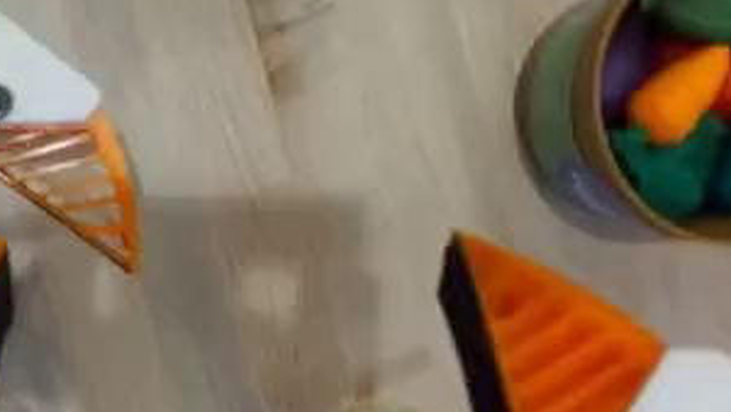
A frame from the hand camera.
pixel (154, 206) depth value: 45 centimeters
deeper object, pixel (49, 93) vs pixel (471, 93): Pixel (471, 93)
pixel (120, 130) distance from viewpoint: 44 centimeters
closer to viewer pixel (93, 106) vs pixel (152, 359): Pixel (93, 106)
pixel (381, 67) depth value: 48 centimeters
